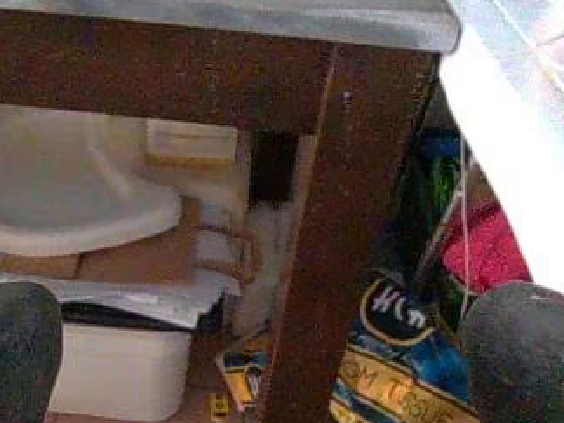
Less than 200 mm between the lens and the point at 357,54? -> No.
Give me the range from the camera to the point at 284,75. -> 472 mm.
For this image, determine the depth of the point at 239,418. -> 1066 mm.
Between the point at 474,322 and the point at 58,73, how far is it? -> 413 mm.
Between the point at 58,73 and the point at 474,322, what's closest to the camera? -> The point at 474,322.
How far away from the viewer does the point at 359,86 sit? -> 471 mm.
